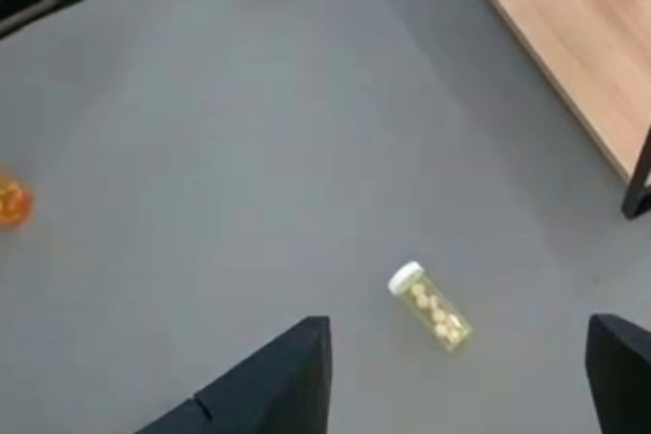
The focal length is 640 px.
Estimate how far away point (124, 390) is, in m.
0.456
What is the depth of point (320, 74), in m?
0.522
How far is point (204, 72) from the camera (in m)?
0.544
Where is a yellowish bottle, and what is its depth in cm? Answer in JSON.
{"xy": [411, 285], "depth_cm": 43.0}
